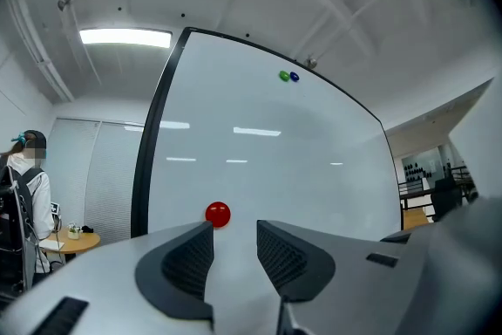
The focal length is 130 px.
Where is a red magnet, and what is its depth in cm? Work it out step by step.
Pixel: (217, 214)
Opposite edges: (208, 206), (229, 223)
Apparent size = √((229 − 208)² + (223 − 206)²) = 27 px
Real size ≈ 3.2 cm
Distance = focal length × real size / apparent size = 130 × 3.2 / 27 = 15.4 cm
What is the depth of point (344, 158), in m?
0.291
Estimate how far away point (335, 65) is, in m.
2.144
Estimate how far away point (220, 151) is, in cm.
18.0
